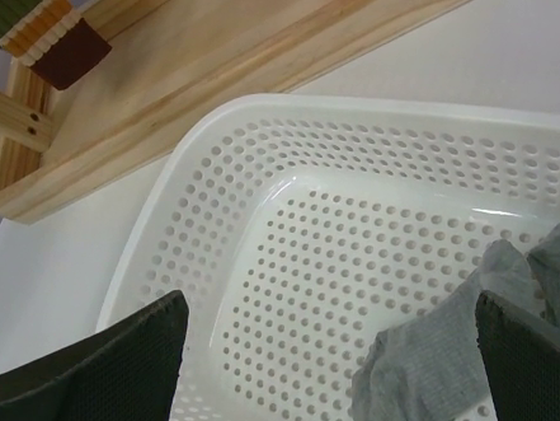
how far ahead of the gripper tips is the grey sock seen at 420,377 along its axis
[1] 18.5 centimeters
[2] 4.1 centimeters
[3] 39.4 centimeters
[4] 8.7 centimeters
2

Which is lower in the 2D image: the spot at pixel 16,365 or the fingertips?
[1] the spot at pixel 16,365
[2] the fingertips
1

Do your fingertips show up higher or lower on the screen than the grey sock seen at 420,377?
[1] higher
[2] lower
1

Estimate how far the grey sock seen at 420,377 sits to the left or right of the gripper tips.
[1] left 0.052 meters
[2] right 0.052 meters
2

